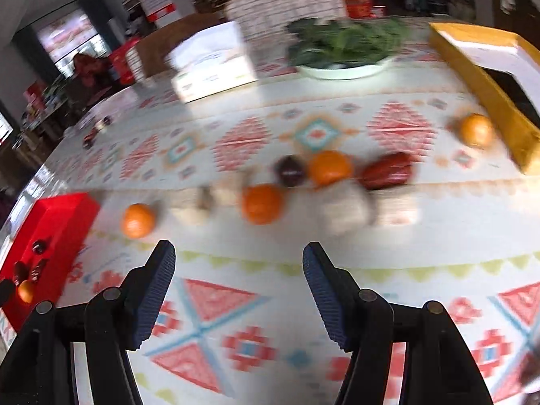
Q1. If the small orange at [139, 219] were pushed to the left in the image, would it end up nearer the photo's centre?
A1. no

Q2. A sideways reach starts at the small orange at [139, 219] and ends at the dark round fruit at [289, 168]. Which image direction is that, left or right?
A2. right

